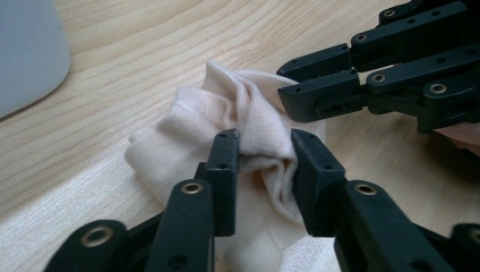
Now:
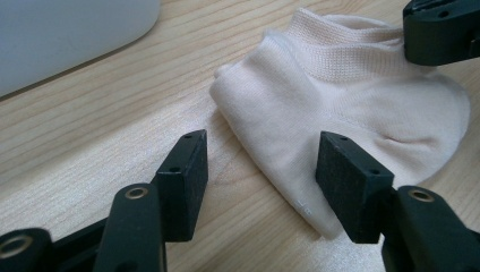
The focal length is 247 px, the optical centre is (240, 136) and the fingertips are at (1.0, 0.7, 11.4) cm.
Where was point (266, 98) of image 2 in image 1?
[181, 159]
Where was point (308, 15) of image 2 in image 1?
[222, 71]
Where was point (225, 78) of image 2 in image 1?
[140, 144]
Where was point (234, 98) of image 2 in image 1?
[150, 162]
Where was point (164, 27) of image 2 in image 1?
[78, 80]
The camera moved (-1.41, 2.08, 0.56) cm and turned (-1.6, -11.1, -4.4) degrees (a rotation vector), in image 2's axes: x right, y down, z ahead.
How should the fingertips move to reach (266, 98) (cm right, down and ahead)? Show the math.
Match in image 1: (181, 159)
Lens distortion: small
With the camera's turn undone = (181, 159) rotated by (1.6, 11.1, 4.4) degrees = (229, 149)
Parallax in y = 149 − 98 = 51 px
Pixels from centre = 149 − 136 = 13 px
Depth = (focal length × move down − pixels from centre × move ahead) / parallax = (247 × 2.08 − 13 × 0.56) / 51 = (513.76 − 7.28) / 51 = 506.48 / 51 = 9.9 cm
Right of the camera = (x − centre x) × depth / focal length = (266 − 240) × 9.9 / 247 = 1.0 cm
Down from the camera = (y − centre y) × depth / focal length = (98 − 136) × 9.9 / 247 = -1.5 cm
From the fingertips = (right, down, depth) − fingertips = (1.0, -1.5, 9.9) − (1.0, 0.7, 11.4) = (0.0, -2.2, -1.5) cm
If I closed now, would that point be between the fingertips? no
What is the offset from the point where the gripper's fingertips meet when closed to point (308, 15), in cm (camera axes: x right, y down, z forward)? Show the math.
Match in image 1: (222, 71)
Lens distortion: small
With the camera's turn undone = (222, 71) rotated by (1.6, 11.1, 4.4) degrees = (275, 64)
Parallax in y = 64 − 15 = 49 px
Pixels from centre = 64 − 136 = -72 px
Depth = (focal length × move down − pixels from centre × move ahead) / parallax = (247 × 2.08 − (-72) × 0.56) / 49 = (513.76 − (-40.32)) / 49 = 554.08 / 49 = 11.3 cm
Right of the camera = (x − centre x) × depth / focal length = (308 − 240) × 11.3 / 247 = 3.1 cm
Down from the camera = (y − centre y) × depth / focal length = (15 − 136) × 11.3 / 247 = -5.5 cm
From the fingertips = (right, down, depth) − fingertips = (3.1, -5.5, 11.3) − (1.0, 0.7, 11.4) = (2.1, -6.2, -0.1) cm
If I closed now, would that point be between the fingertips? no
